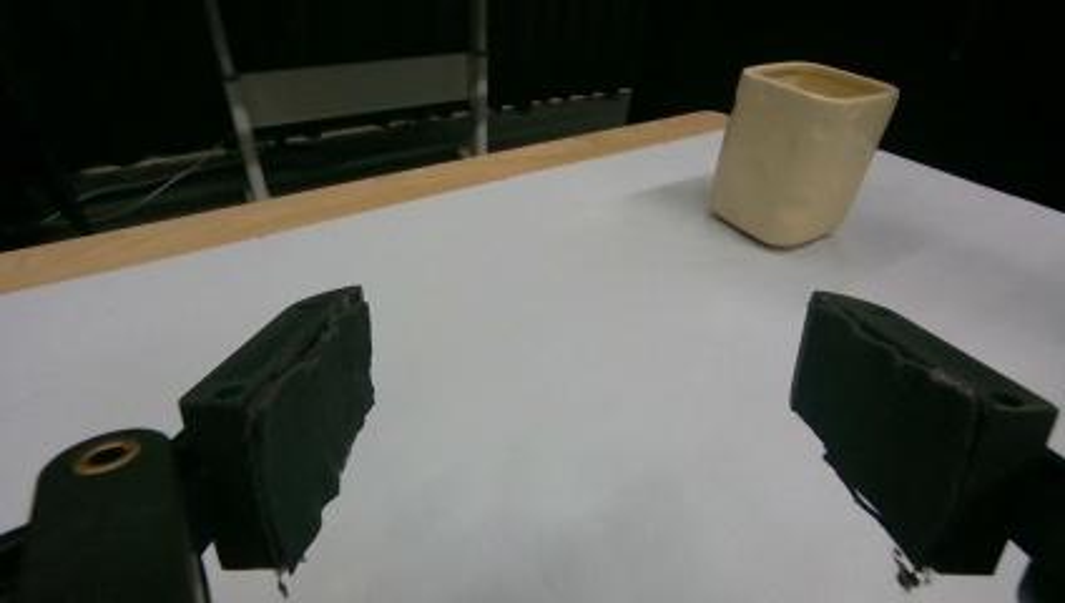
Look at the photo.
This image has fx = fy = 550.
For a 18 cm opening, is the cup narrow enough?
Yes

Longest visible extent of the cup in centimeters? Just the number.
14.0

